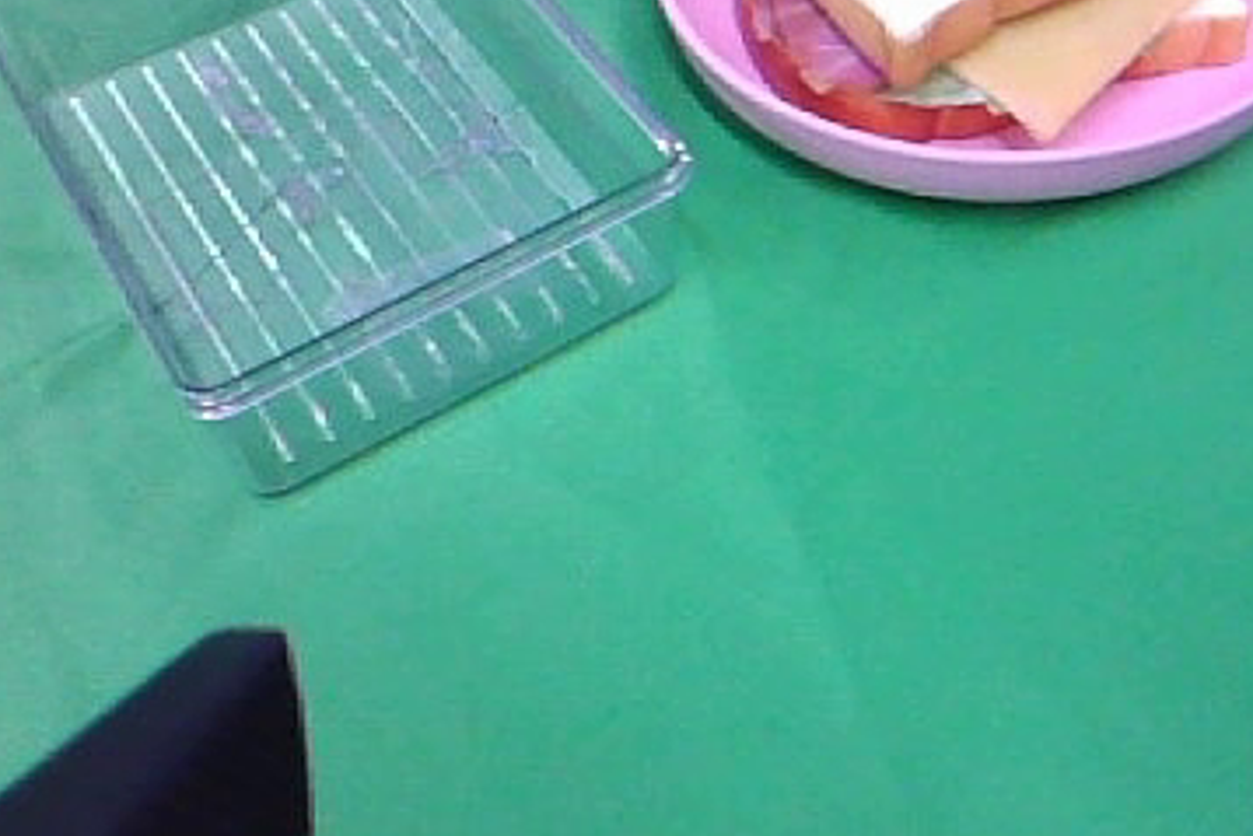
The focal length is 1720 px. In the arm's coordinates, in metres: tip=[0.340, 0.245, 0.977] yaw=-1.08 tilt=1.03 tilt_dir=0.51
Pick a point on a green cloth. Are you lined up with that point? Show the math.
Green cloth: at (796, 669)
Going straight down, the gripper lands: below the picture
Gap right in the picture ≈ 0.001 m
Gap up in the picture ≈ 0.127 m
Picture right, in the arm's axes = (cos(yaw), sin(yaw)) = (cos(-1.08), sin(-1.08)) = (0.471, -0.882)
Picture up, in the arm's axes = (-sin(yaw), cos(yaw)) = (0.882, 0.471)
Move = gap right × picture right + gap up × picture up = 0.001 × (0.471, -0.882) + 0.127 × (0.882, 0.471) = (0.112, 0.059) m
New position = tip + move = (0.340, 0.245) + (0.112, 0.059) = (0.452, 0.304) m
Distance to move = √(0.112² + 0.059²) = 0.127 m
Lined up (within 0.02 m)? 0.127 ≥ 0.02, so no
